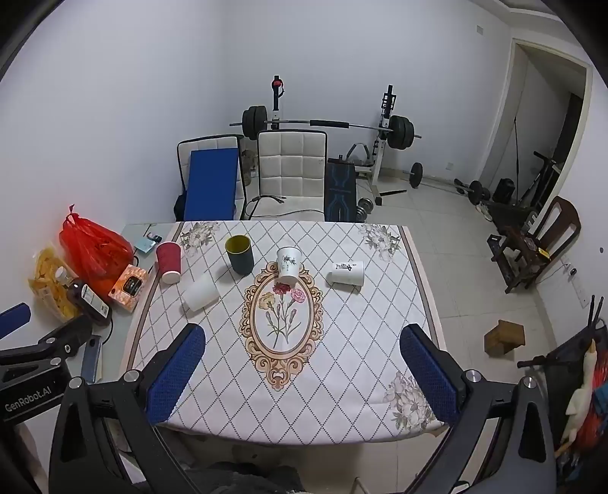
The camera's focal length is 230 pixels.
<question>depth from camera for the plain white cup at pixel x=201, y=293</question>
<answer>Maybe 57.9 cm.</answer>
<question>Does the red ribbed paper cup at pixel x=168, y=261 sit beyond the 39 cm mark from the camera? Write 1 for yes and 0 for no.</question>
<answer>1</answer>
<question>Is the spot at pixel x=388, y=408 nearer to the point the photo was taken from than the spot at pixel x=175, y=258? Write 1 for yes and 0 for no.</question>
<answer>1</answer>
